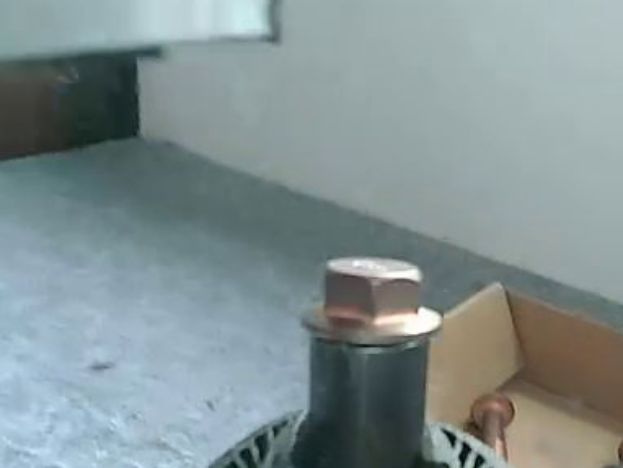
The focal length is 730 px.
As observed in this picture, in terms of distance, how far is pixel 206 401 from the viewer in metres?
0.369

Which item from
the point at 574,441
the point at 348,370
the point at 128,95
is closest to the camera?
the point at 348,370

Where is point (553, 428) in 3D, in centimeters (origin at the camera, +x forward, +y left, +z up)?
(34.3, -11.8, -9.5)

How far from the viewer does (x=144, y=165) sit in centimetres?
71.3

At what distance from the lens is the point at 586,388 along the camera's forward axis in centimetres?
35.7

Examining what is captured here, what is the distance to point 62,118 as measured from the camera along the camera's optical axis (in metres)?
0.761

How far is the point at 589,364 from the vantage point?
1.157 feet

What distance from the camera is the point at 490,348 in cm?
36.0

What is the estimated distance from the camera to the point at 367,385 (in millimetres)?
104

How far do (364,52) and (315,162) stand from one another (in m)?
0.107

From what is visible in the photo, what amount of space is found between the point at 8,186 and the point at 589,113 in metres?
0.466

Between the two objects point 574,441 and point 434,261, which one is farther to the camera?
point 434,261

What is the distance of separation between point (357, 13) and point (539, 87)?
0.522 feet

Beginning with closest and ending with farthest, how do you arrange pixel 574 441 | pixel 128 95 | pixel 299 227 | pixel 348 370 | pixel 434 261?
pixel 348 370 < pixel 574 441 < pixel 434 261 < pixel 299 227 < pixel 128 95

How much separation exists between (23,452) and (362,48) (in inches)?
14.67

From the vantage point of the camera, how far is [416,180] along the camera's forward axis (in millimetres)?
567

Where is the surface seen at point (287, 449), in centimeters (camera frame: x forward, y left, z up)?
(11.0, 0.4, -3.2)

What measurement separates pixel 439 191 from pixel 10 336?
0.303 m

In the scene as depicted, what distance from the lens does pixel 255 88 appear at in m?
0.665

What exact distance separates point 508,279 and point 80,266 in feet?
0.946

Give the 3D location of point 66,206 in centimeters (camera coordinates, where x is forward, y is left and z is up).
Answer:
(61.3, 19.0, 2.0)

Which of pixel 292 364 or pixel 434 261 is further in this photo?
pixel 434 261

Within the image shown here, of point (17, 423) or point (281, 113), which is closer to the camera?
point (17, 423)
